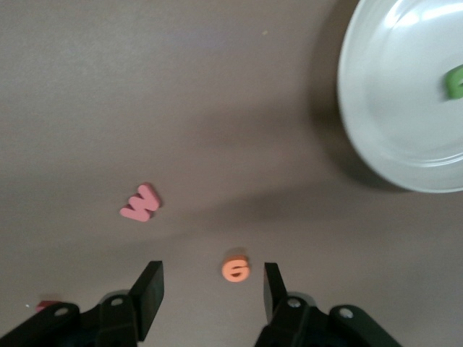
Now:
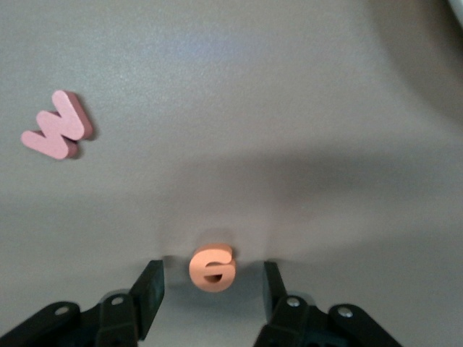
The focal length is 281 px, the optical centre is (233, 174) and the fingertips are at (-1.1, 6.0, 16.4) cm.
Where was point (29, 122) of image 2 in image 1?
[124, 203]
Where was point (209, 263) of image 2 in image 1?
[233, 267]
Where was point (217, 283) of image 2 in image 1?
[239, 277]
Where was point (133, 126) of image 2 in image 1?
[185, 199]
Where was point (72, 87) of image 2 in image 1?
[149, 181]
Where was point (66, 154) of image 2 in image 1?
[148, 218]
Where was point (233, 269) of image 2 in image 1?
[248, 269]
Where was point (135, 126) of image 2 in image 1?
[186, 199]
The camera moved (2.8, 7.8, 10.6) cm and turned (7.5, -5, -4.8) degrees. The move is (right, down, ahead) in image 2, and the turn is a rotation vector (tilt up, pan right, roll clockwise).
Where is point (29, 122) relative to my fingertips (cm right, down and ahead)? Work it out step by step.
Same point in image 1: (124, 203)
Lens distortion: small
Without the rotation = (124, 203) rotated by (-7.5, 5, 4.8) degrees = (146, 231)
Disparity in x = 146 - 29 = 117 px
Pixels from centre = 146 - 233 = -87 px
Depth = (focal length * move right - pixels from centre * move ahead) / disparity = (281 * 2.8 - (-87) * 10.6) / 117 = (786.8 - (-922.2)) / 117 = 1709 / 117 = 14.6 cm
Right of the camera = (x - centre x) * depth / focal length = (29 - 233) * 14.6 / 281 = -10.6 cm
Down from the camera = (y - centre y) * depth / focal length = (122 - 174) * 14.6 / 281 = -2.7 cm
From the fingertips = (right, down, depth) - fingertips = (-10.6, -2.7, 14.6) - (-1.1, 6.0, 16.4) = (-9.5, -8.7, -1.8) cm
Between the fingers? no
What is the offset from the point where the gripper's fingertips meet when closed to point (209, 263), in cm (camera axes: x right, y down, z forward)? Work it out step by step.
Same point in image 1: (233, 267)
Lens distortion: small
Without the rotation = (233, 267) rotated by (-7.5, 5, 4.8) degrees = (248, 311)
Disparity in y = 311 - 263 = 48 px
Pixels from centre = 311 - 174 = 137 px
Depth = (focal length * move down - pixels from centre * move ahead) / disparity = (281 * 7.8 - 137 * 10.6) / 48 = (2191.8 - 1452.2) / 48 = 739.6 / 48 = 15.4 cm
Right of the camera = (x - centre x) * depth / focal length = (209 - 233) * 15.4 / 281 = -1.3 cm
Down from the camera = (y - centre y) * depth / focal length = (263 - 174) * 15.4 / 281 = 4.9 cm
From the fingertips = (right, down, depth) - fingertips = (-1.3, 4.9, 15.4) - (-1.1, 6.0, 16.4) = (-0.2, -1.1, -1.0) cm
Between the fingers? maybe
